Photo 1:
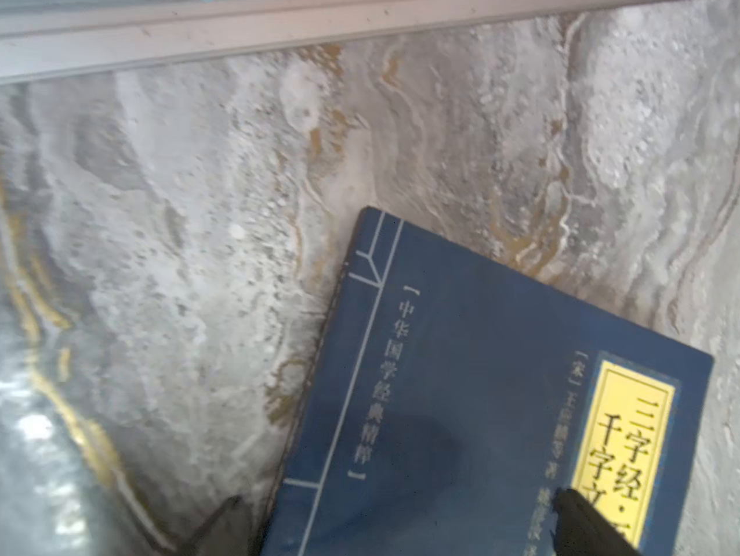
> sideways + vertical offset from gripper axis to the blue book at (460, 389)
Right: 1.7 centimeters, up: 1.6 centimeters.
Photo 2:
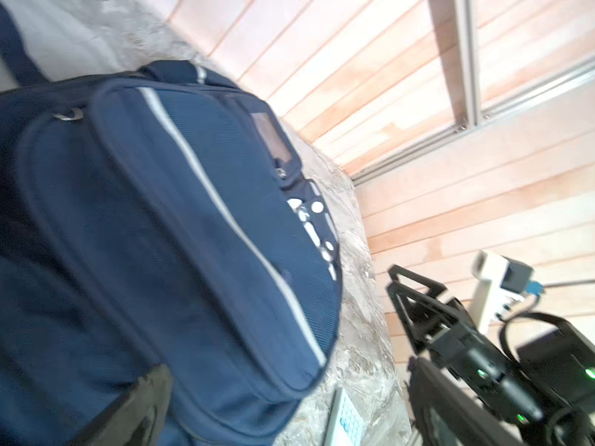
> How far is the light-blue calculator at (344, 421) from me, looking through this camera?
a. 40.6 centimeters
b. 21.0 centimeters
a.
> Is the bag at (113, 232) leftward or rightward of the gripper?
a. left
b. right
a.
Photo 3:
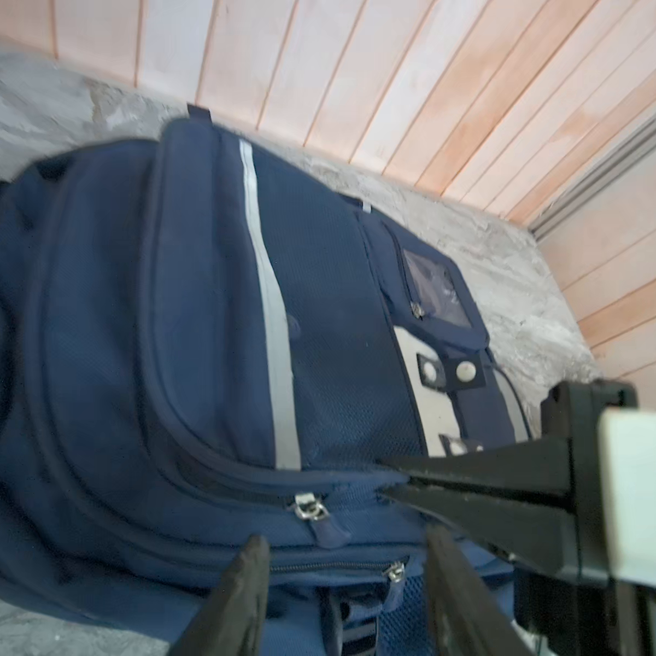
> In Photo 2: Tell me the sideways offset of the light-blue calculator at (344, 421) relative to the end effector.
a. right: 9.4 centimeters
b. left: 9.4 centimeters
a.
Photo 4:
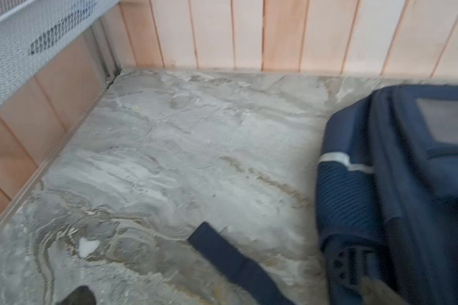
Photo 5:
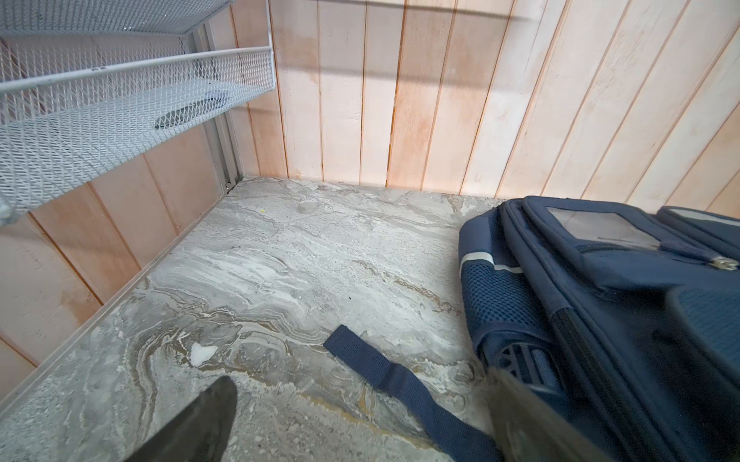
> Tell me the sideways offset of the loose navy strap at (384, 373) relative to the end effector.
Right: 1.9 centimeters.
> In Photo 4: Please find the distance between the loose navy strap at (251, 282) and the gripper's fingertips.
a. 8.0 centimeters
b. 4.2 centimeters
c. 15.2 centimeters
c.
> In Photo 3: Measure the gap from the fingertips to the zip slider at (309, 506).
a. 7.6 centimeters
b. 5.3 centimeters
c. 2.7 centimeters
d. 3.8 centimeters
b.
